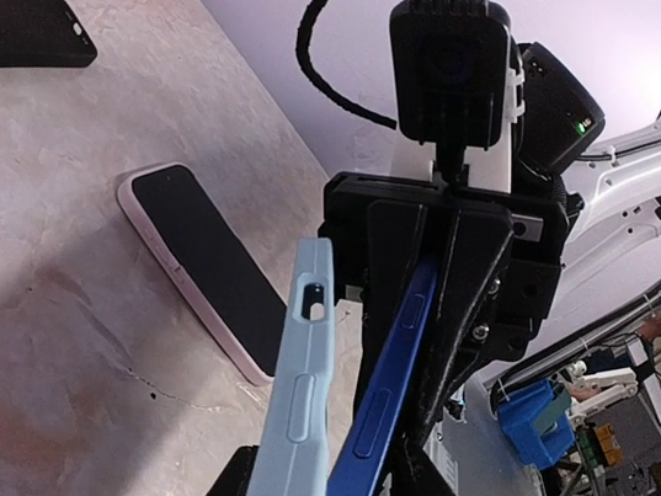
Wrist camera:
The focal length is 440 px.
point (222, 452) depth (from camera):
7.8 inches.
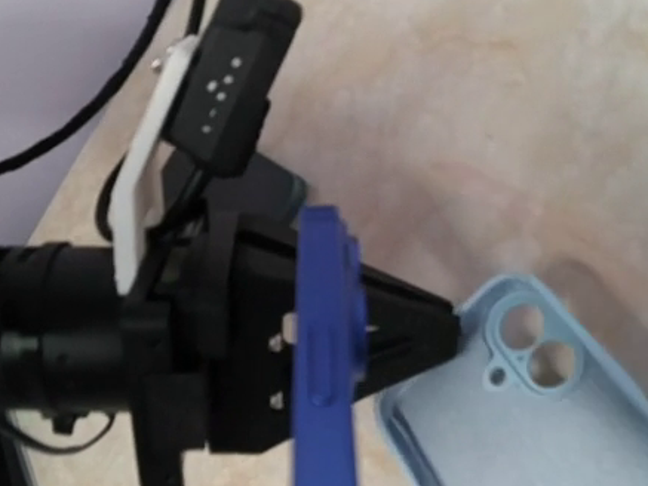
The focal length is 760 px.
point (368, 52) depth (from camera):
16.0 inches.
